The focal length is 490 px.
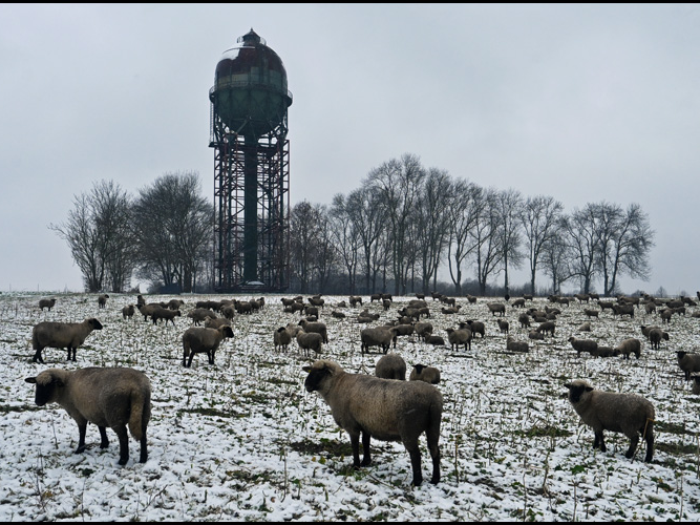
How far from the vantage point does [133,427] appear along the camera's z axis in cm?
709

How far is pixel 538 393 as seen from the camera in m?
12.7

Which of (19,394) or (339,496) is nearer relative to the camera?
(339,496)

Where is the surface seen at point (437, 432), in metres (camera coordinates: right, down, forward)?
(1.20, 2.32, 6.65)

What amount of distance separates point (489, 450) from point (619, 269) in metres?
72.0

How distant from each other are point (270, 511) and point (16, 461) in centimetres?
391

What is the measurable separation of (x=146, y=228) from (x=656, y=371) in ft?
164

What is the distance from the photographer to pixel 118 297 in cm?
3775

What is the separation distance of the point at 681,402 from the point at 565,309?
2753cm

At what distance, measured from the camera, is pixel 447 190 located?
63.3m

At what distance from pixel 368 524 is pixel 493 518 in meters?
1.61

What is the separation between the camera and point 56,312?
28.1m

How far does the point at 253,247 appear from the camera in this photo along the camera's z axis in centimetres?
5594

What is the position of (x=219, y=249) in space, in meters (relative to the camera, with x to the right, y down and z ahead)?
(-13.97, -1.43, 54.35)

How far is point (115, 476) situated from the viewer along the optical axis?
270 inches

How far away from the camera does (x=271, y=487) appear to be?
263 inches

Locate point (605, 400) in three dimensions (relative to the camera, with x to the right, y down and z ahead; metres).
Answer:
(4.64, 2.50, 8.61)

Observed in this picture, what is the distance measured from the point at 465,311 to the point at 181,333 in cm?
2180

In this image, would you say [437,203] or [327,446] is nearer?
[327,446]

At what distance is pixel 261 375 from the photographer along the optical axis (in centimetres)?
1363

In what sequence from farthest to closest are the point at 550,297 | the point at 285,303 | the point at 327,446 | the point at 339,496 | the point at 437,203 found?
the point at 437,203 → the point at 550,297 → the point at 285,303 → the point at 327,446 → the point at 339,496

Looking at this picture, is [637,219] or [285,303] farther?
[637,219]

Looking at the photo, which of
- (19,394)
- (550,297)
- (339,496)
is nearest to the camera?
(339,496)
